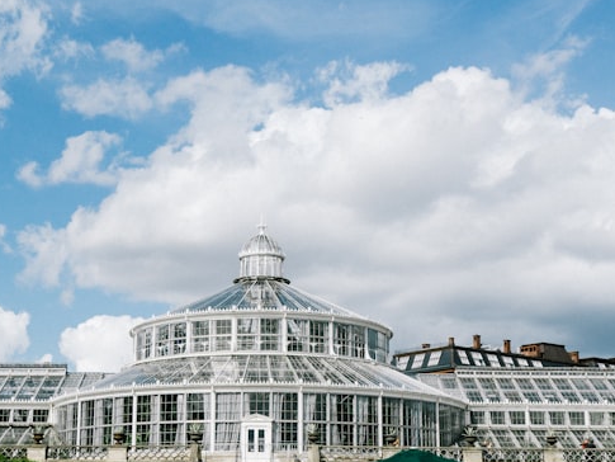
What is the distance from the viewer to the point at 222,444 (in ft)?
174

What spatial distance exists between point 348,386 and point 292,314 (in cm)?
878

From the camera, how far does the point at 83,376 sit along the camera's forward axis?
70812mm

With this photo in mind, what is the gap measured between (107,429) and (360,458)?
1605 cm

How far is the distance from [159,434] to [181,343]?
980 cm

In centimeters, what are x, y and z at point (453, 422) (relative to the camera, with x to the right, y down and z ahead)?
(841, 1106, 6221)

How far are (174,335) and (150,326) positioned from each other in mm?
2168

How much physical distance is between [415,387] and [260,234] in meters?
16.4

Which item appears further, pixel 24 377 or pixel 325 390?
pixel 24 377

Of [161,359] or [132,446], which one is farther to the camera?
[161,359]

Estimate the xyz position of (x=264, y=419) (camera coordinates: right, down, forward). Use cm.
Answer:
(-215, 933, 5288)

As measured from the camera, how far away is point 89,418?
5766 cm

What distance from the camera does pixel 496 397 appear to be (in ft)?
218

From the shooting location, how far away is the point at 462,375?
228ft

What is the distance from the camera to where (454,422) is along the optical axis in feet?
205

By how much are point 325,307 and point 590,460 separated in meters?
21.8

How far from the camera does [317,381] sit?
55.0 metres

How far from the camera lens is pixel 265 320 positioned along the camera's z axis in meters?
62.6

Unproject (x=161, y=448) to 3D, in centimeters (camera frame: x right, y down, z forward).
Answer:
(-696, 1039, 5085)

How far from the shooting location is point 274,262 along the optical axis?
69.5 meters
